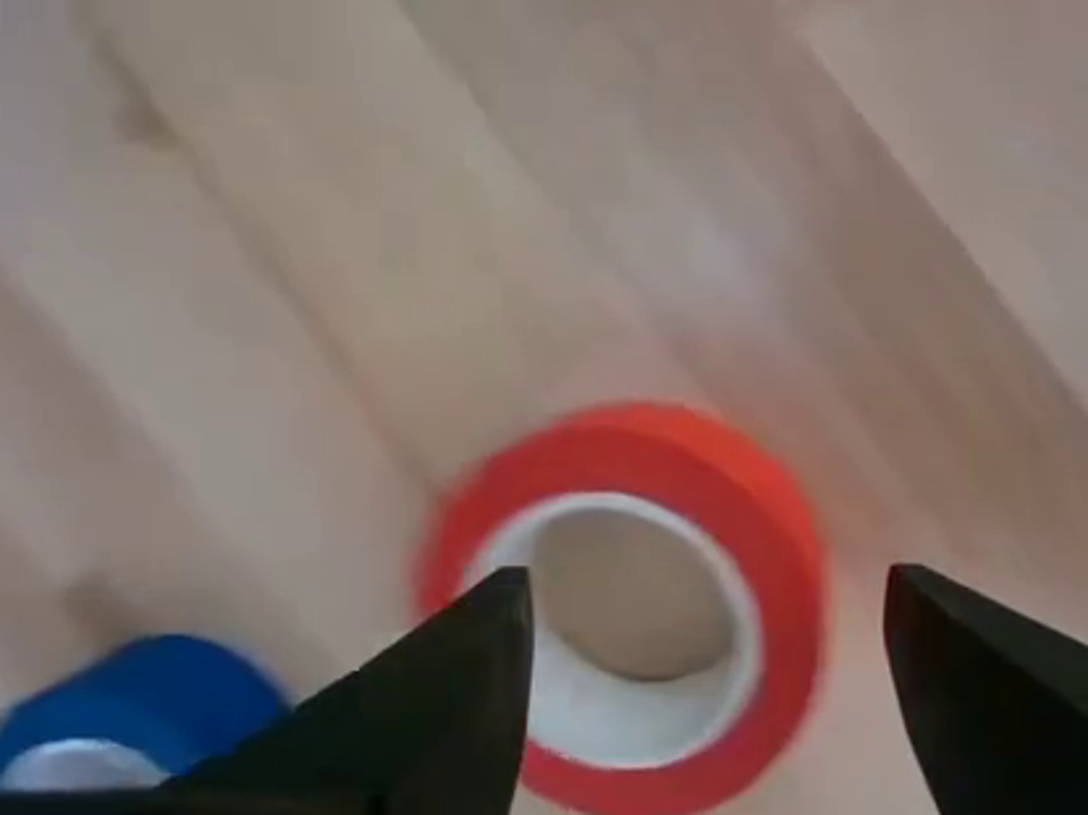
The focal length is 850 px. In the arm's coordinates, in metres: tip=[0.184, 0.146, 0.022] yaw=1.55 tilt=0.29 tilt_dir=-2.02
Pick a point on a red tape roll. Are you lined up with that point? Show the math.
Red tape roll: at (790, 590)
Spot straight below the gripper: (762, 556)
Error right in the image ≈ 0.004 m
Error up in the image ≈ -0.006 m
Image right, in the arm's axes = (cos(yaw), sin(yaw)) = (cos(1.55), sin(1.55)) = (0.021, 1.000)
Image up, in the arm's axes = (-sin(yaw), cos(yaw)) = (-1.000, 0.021)
Move = error right * image right + error up * image up = 0.004 * (0.021, 1.000) + (-0.006) * (-1.000, 0.021) = (0.006, 0.004) m
Goal = tip + move = (0.184, 0.146) + (0.006, 0.004) = (0.190, 0.150) m
Distance to move = sqrt(0.006^2 + 0.004^2) = 0.007 m
Lined up (within 0.02 m)? 0.007 < 0.02, so yes
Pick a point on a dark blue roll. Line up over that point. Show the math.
Dark blue roll: at (124, 719)
Spot straight below the gripper: (762, 556)
Error right in the image ≈ -0.116 m
Error up in the image ≈ -0.038 m
Image right, in the arm's axes = (cos(yaw), sin(yaw)) = (cos(1.55), sin(1.55)) = (0.021, 1.000)
Image up, in the arm's axes = (-sin(yaw), cos(yaw)) = (-1.000, 0.021)
Move = error right * image right + error up * image up = -0.116 * (0.021, 1.000) + (-0.038) * (-1.000, 0.021) = (0.036, -0.117) m
Goal = tip + move = (0.184, 0.146) + (0.036, -0.117) = (0.220, 0.029) m
Distance to move = sqrt(0.036^2 + (-0.117)^2) = 0.122 m
Lined up before the move (within 0.02 m)? 0.122 >= 0.02, so no
